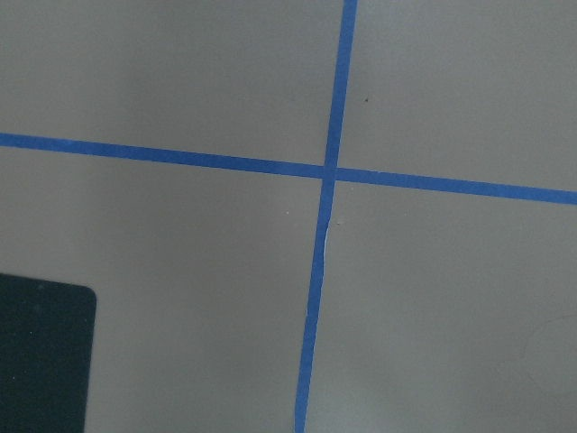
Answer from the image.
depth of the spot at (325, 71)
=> 0.310 m
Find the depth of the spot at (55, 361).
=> 0.341 m
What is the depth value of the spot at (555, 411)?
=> 0.342 m
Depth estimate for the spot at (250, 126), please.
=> 0.315 m
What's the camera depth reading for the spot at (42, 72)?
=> 0.312 m
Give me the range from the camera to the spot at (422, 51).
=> 0.307 m
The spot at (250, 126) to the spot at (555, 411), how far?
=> 0.341 m
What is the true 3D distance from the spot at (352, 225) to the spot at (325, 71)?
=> 0.118 m
